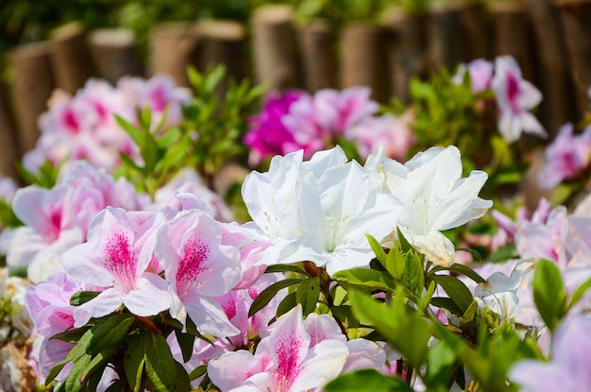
Prompt: How far off is the white azalea flower @ (318, 211) from whoever took this picture in cm? Roughly is fine.
Response: 79 cm from the camera.

Prompt: Guess how far the glossy green leaf @ (548, 292) is from the lens. Give it in cm. Roughly is fine.
Response: About 69 cm from the camera.

Prompt: depth check: the green leaf @ (395, 324) vs the magenta flower @ (198, 270), which is farther
Response: Probably the magenta flower.

